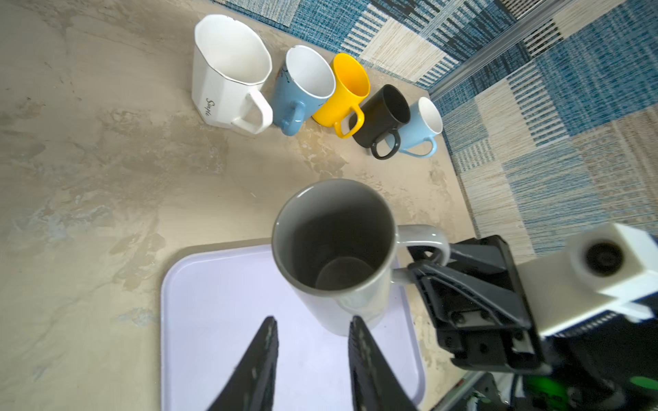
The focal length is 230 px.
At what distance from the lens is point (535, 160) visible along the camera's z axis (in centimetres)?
60.5

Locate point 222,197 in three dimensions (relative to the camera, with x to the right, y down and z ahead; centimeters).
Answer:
(-12.8, -0.3, 31.0)

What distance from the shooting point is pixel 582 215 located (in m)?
0.538

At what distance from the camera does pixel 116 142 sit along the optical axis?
263 mm

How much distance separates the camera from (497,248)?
0.191m

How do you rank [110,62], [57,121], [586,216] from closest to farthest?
[57,121] < [110,62] < [586,216]

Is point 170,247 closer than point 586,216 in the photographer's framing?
Yes

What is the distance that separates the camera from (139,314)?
0.759 ft

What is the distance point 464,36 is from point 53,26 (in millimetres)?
822

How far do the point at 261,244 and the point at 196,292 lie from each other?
0.299 feet

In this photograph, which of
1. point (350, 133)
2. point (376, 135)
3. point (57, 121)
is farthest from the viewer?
point (376, 135)

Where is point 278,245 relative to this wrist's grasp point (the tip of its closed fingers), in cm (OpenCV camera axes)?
(-2.5, -2.4, 4.6)

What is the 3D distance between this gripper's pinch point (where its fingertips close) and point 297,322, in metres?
0.241

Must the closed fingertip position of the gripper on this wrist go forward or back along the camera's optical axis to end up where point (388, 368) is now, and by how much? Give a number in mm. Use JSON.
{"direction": "back", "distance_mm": 28}

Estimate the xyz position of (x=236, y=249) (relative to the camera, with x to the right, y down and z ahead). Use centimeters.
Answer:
(-10.5, 6.0, 29.7)

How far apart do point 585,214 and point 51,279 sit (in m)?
0.922

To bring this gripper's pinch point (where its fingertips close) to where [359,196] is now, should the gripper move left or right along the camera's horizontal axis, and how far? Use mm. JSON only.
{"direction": "right", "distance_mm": 28}

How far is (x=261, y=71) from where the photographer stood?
281 mm

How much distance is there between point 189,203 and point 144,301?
107 millimetres

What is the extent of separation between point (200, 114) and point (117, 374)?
0.905 feet

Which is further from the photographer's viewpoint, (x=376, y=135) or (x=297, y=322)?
(x=376, y=135)

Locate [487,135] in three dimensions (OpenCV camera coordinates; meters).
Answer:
(0.512, -0.181, 0.694)

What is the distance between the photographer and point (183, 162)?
29.5 cm

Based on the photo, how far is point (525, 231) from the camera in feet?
2.043

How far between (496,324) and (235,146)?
0.343m

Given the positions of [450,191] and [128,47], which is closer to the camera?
[128,47]

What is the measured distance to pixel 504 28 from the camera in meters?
0.627
